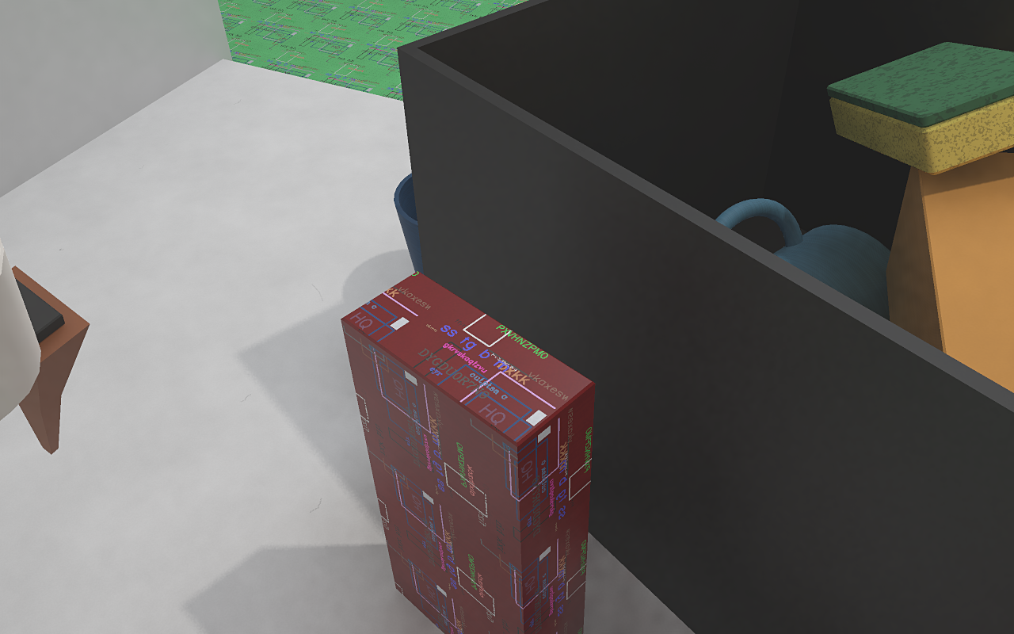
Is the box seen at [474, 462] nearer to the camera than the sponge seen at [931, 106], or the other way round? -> the box
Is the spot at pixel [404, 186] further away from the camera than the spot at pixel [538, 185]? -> yep
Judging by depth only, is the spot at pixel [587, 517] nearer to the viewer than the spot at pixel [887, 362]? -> nope
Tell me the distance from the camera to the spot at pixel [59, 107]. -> 751 millimetres
